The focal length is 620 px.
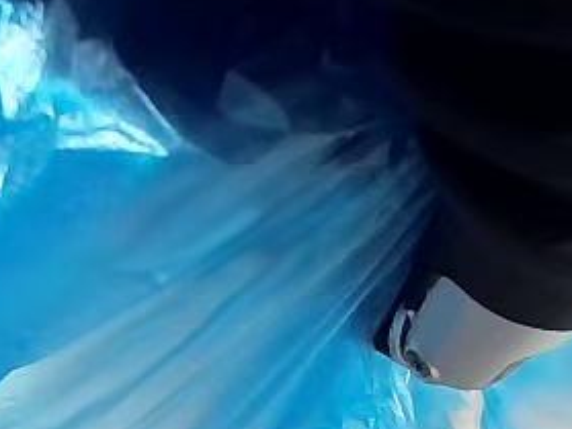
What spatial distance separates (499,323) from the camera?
0.084 m

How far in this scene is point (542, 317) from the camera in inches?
3.16

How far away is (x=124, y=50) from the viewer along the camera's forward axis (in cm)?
8.8

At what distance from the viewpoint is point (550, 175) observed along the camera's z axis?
0.203ft

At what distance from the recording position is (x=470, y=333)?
0.089m

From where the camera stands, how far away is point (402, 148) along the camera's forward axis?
0.084 metres

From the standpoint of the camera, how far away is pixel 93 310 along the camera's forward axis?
9.3 centimetres

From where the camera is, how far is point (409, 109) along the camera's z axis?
3.26 inches
